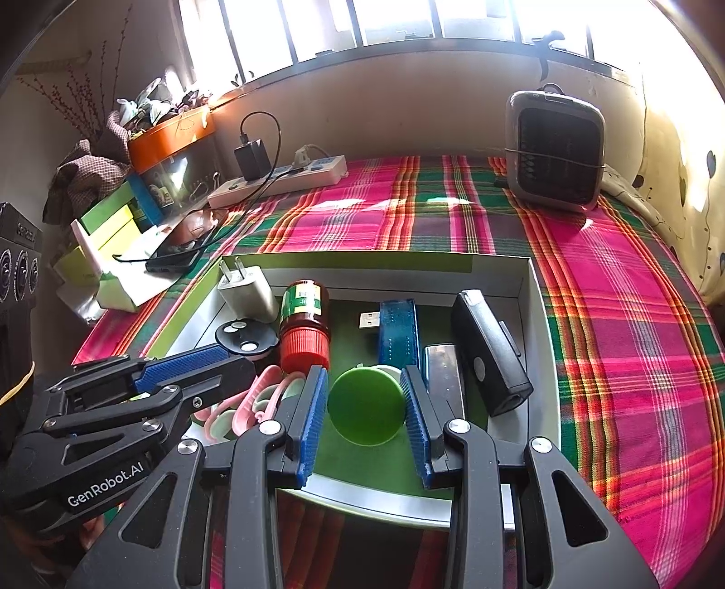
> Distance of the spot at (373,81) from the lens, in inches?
Around 14.8 in.
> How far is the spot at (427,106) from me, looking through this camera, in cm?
Roughly 38.0 cm.
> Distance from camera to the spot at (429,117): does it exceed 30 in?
no
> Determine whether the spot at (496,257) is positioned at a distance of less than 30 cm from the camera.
yes
